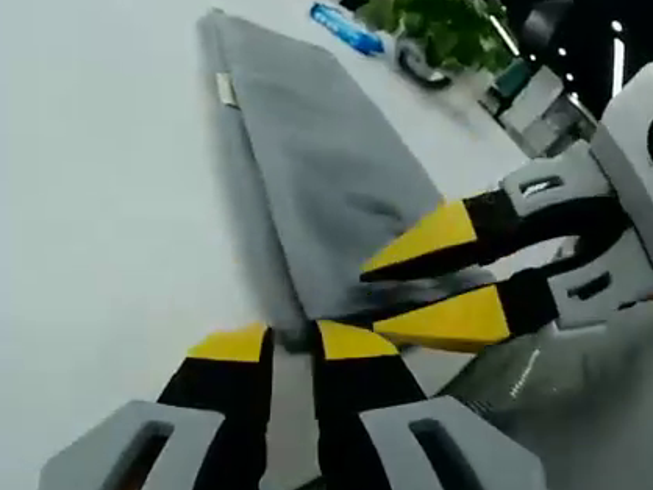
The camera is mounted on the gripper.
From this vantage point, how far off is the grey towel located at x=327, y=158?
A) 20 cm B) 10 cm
A
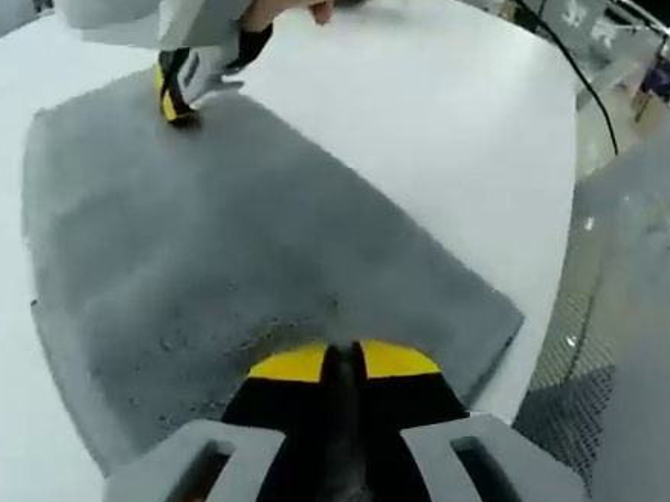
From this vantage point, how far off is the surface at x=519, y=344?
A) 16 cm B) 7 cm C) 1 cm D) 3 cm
A
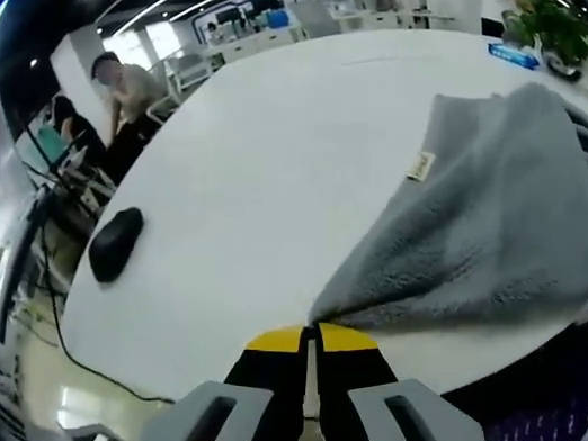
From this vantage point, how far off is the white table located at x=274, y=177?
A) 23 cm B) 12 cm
A
